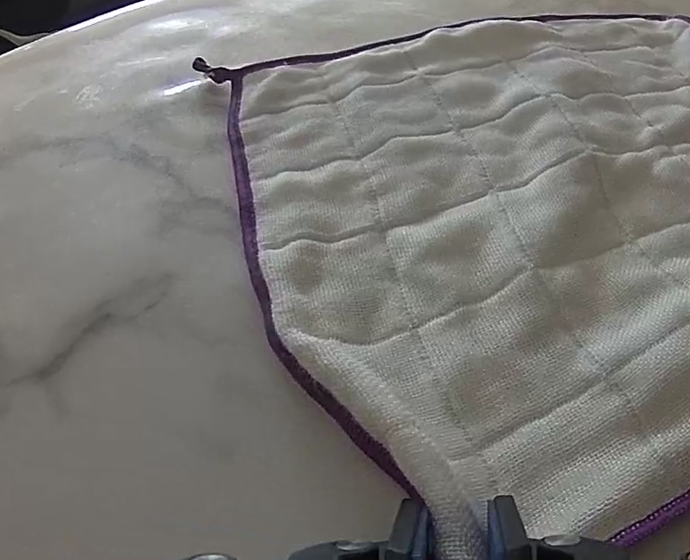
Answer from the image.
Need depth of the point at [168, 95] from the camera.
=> The camera is 32.9 centimetres from the point at [168, 95].
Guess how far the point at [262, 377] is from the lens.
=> 20.4 centimetres from the camera.
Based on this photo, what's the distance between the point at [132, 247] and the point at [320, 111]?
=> Around 11.1 centimetres, point to point.
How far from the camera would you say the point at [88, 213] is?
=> Close to 26.8 centimetres.
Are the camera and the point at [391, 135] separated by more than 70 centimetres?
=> nope
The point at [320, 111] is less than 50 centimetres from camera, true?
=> yep
